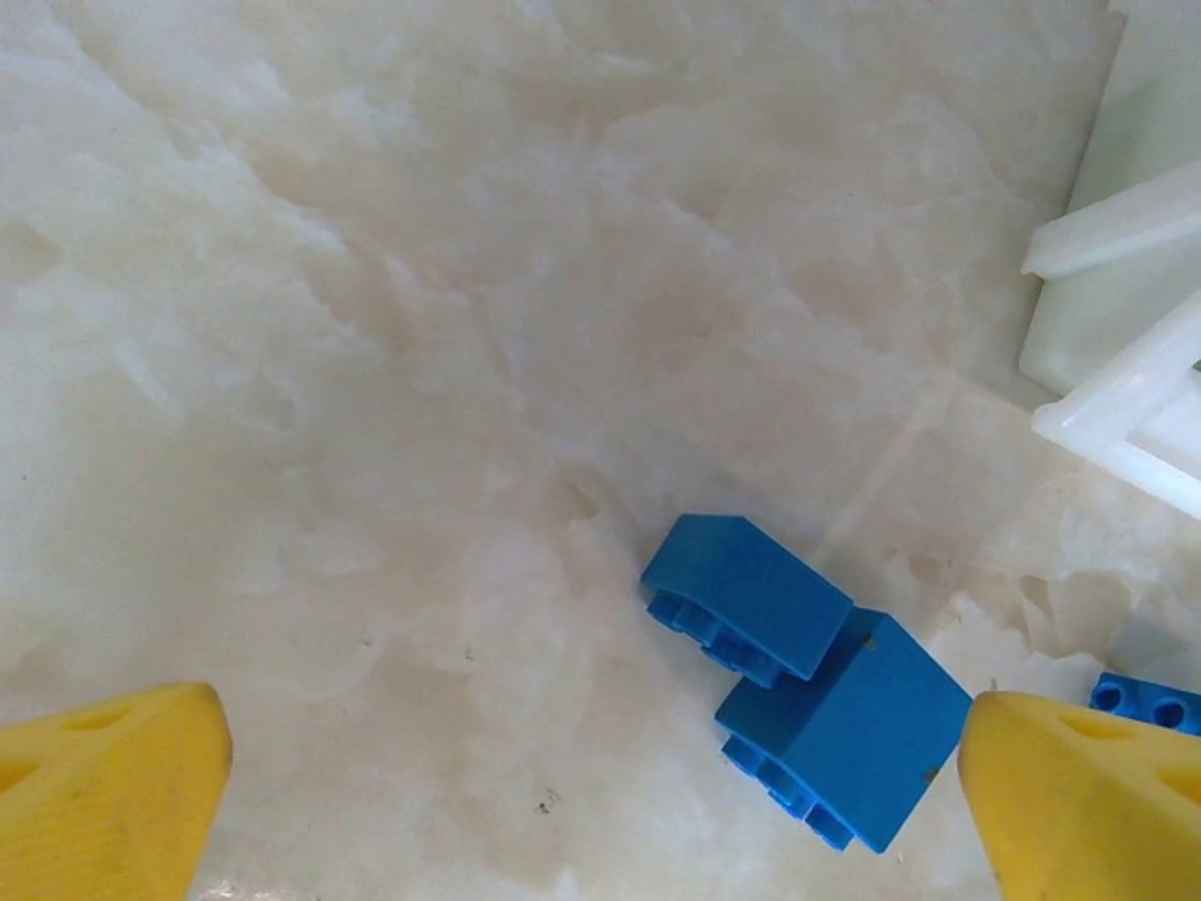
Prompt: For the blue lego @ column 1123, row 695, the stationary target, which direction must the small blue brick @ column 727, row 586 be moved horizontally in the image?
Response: right

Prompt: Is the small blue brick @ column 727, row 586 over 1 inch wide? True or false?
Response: true

